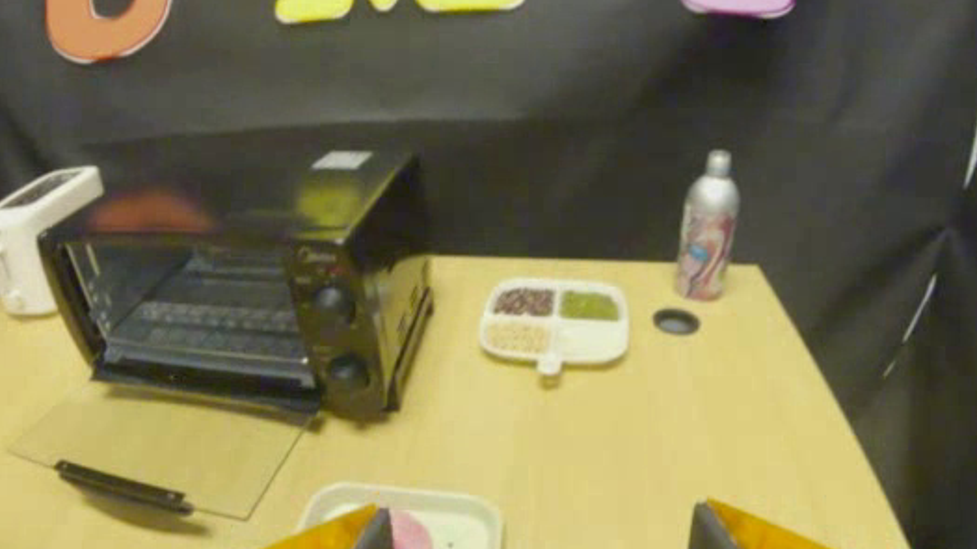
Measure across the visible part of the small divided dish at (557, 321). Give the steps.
Actual span ~ 15.9 cm
Opposite edges: (481, 321), (628, 332)
Apparent span = sqrt((628 - 481)**2 + (332 - 321)**2) = 147 px
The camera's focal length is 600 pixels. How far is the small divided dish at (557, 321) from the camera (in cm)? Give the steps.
Depth = focal length * actual span / apparent span = 600 * 15.9 / 147 = 64.9 cm
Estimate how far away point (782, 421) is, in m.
0.496
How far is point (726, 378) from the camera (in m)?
0.559
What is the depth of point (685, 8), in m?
0.667
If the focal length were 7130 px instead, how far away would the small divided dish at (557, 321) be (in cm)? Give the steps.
Depth = focal length * actual span / apparent span = 7130 * 15.9 / 147 = 771.2 cm
